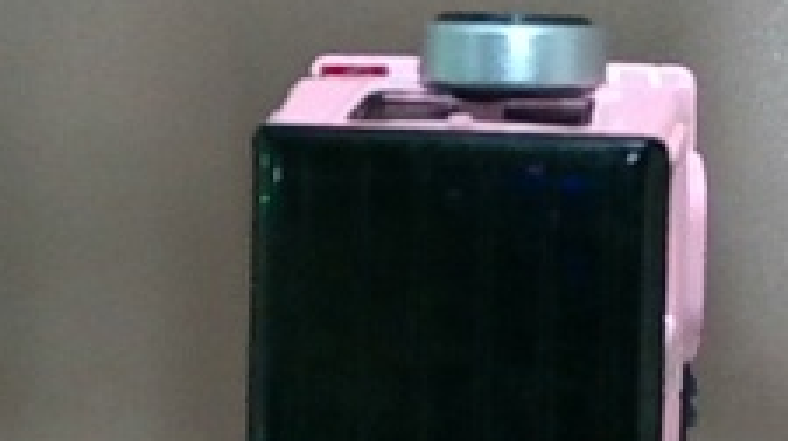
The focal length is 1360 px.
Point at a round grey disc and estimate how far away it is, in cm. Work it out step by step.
Pixel: (474, 54)
Edges: (425, 52), (604, 52)
Span in the image = 604 - 425 = 179 px
Real span ~ 1.9 cm
Distance from the camera = focal length * real span / span in the image = 1360 * 1.9 / 179 = 14.4 cm
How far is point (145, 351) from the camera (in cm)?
18.7
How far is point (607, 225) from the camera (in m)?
0.133
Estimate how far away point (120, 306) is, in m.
0.187
